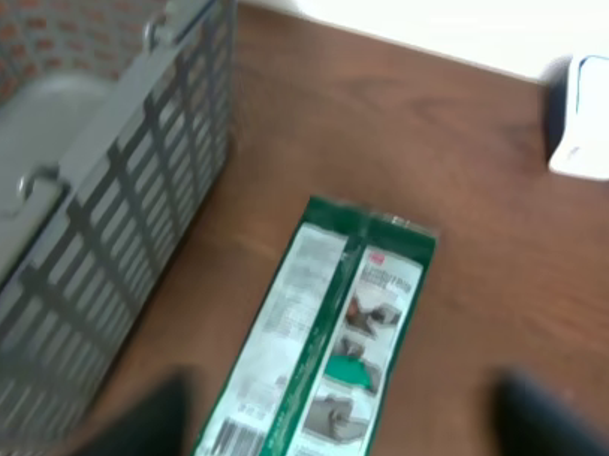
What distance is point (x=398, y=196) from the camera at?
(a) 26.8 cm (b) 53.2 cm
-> (b) 53.2 cm
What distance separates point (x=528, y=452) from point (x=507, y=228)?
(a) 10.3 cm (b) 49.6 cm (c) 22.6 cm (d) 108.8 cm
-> (b) 49.6 cm
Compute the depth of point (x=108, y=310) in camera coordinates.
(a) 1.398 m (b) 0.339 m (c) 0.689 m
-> (b) 0.339 m
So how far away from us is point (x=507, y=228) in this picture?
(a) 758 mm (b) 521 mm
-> (b) 521 mm
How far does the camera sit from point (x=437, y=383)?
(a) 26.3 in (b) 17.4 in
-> (b) 17.4 in
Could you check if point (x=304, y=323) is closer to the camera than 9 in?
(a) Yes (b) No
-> (b) No
